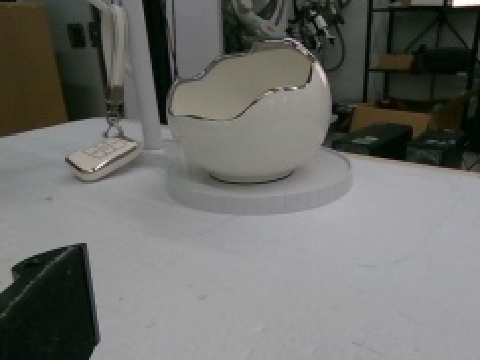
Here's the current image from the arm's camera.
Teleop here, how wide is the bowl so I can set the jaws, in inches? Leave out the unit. 4.7
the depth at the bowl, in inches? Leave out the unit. 11.9
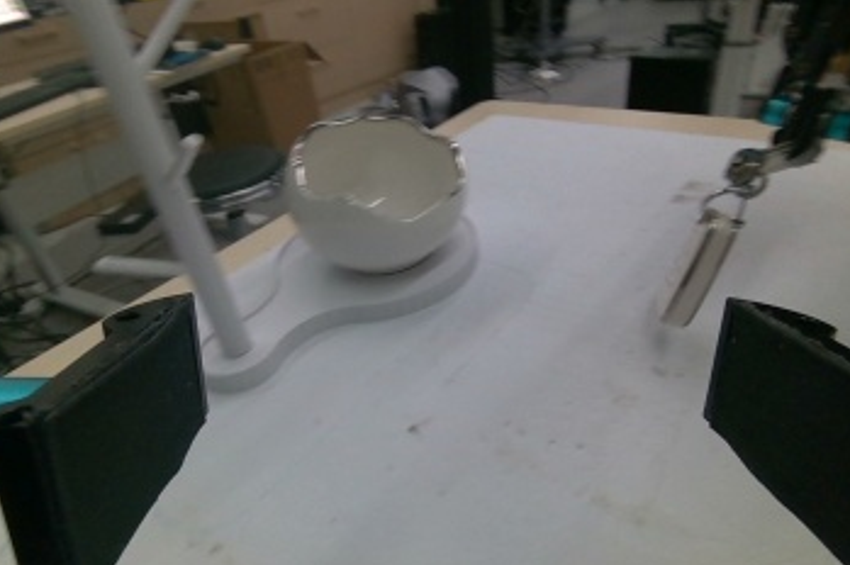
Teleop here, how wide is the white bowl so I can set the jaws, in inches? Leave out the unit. 4.9
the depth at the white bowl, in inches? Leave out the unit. 17.2
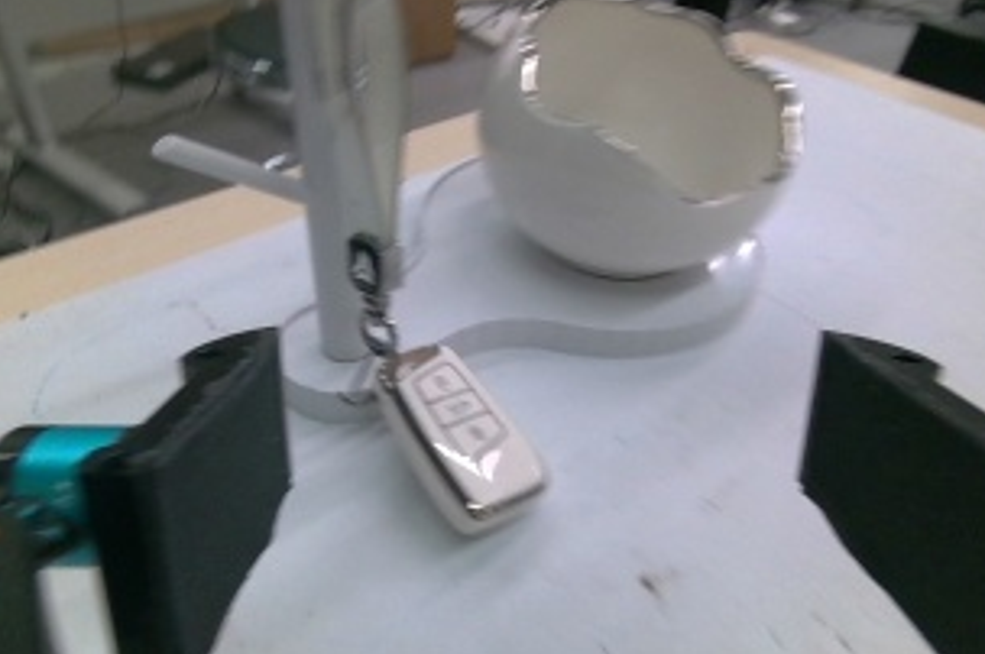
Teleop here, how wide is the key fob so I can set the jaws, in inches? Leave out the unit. 1.4
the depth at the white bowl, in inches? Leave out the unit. 13.5
